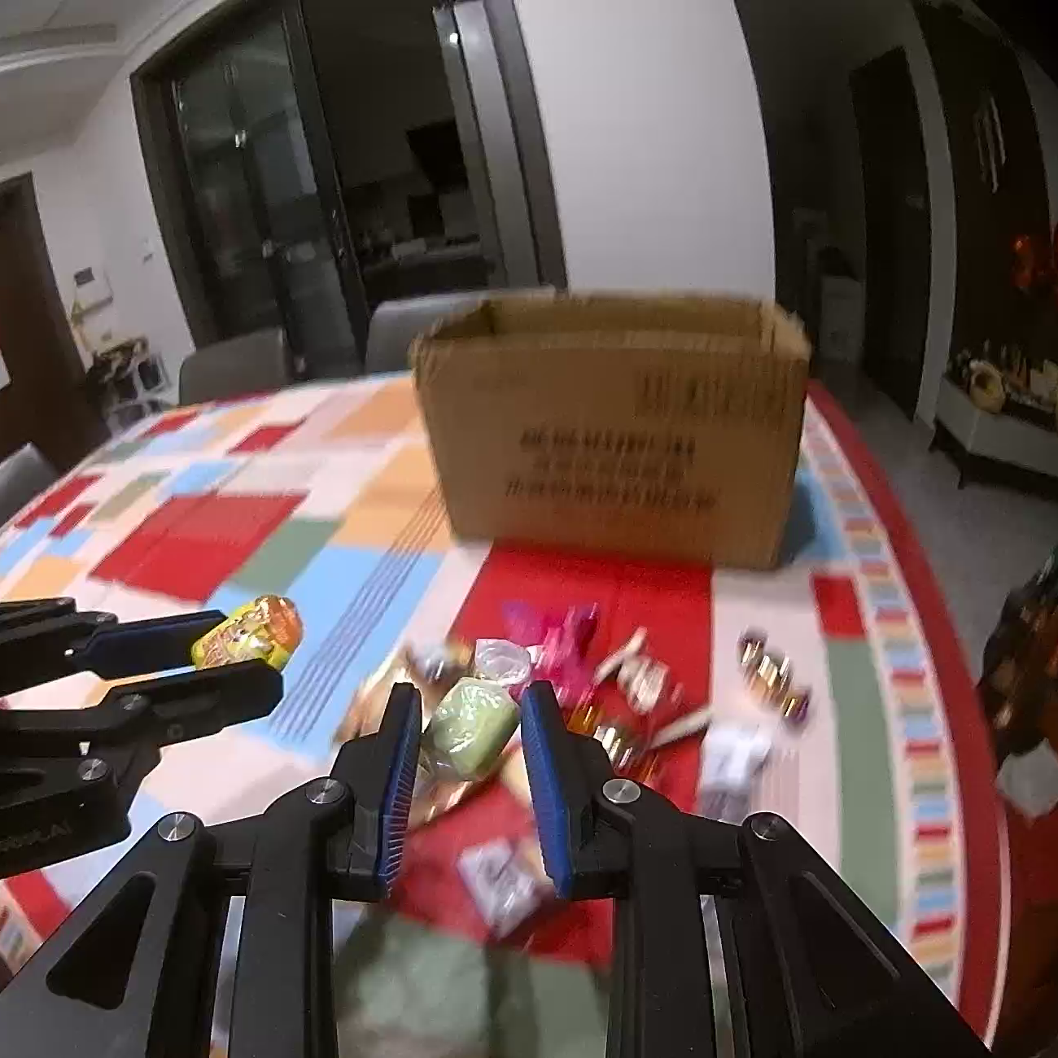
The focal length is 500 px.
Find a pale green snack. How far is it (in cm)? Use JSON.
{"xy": [474, 721], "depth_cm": 11.8}
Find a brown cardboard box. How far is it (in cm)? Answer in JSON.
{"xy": [623, 424], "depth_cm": 26.0}
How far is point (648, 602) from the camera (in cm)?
29.3
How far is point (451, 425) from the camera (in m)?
0.30
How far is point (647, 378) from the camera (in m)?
0.24
